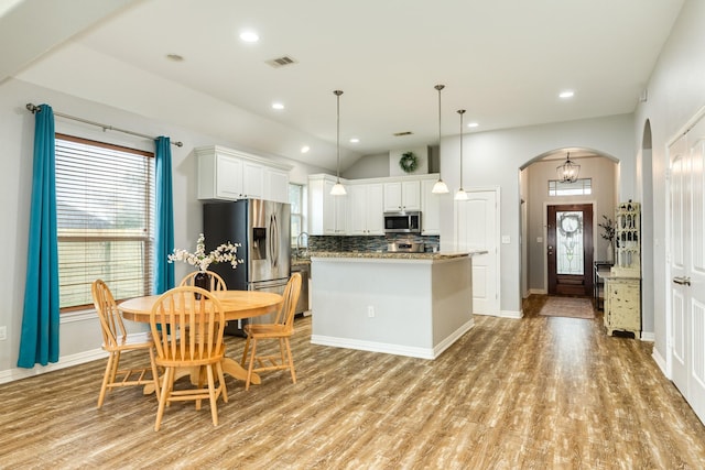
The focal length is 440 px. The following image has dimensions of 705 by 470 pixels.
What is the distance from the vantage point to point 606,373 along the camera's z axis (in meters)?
3.91

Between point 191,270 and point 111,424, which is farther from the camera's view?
point 191,270

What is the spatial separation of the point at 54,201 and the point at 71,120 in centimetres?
84

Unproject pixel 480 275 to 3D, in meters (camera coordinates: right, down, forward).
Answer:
(1.98, 0.63, 6.88)

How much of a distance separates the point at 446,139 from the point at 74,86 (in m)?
5.05

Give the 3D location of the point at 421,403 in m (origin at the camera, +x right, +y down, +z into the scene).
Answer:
(0.50, 1.22, 3.23)

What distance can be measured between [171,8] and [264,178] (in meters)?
3.25

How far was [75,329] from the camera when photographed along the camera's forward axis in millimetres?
4301

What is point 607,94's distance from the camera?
5.15 metres

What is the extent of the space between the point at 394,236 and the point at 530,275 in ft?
11.5

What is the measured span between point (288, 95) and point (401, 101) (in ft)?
4.55

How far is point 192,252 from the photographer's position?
5566 millimetres

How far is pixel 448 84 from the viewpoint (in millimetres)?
4820

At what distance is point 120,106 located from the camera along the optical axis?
464 cm

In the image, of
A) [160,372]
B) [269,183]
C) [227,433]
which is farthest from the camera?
[269,183]

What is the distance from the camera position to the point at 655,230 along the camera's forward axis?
14.2ft

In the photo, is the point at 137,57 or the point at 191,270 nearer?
the point at 137,57

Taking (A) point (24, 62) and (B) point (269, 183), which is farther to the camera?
(B) point (269, 183)

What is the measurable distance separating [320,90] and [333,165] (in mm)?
3571

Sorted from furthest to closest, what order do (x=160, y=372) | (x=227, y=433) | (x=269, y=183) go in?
(x=269, y=183), (x=160, y=372), (x=227, y=433)

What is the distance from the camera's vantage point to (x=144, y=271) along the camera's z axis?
5055 millimetres

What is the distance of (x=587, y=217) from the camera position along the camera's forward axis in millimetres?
9156

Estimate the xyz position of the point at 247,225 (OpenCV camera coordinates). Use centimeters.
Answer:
(-130, -12, 549)
